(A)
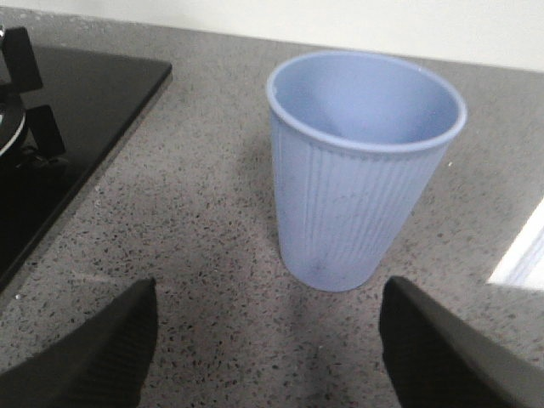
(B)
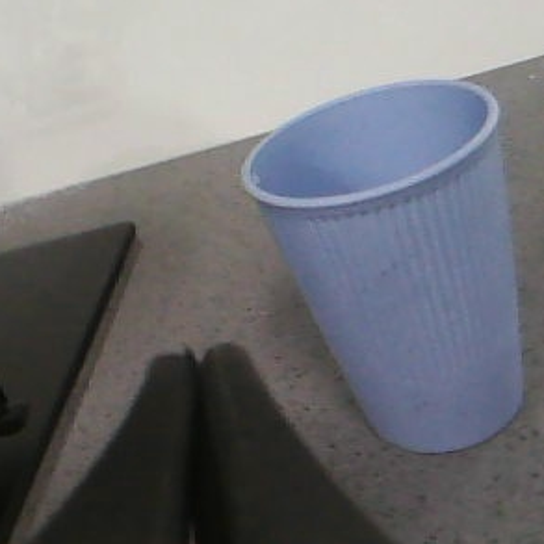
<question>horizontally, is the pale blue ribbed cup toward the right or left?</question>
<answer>right</answer>
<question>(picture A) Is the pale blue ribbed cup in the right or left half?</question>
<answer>right</answer>
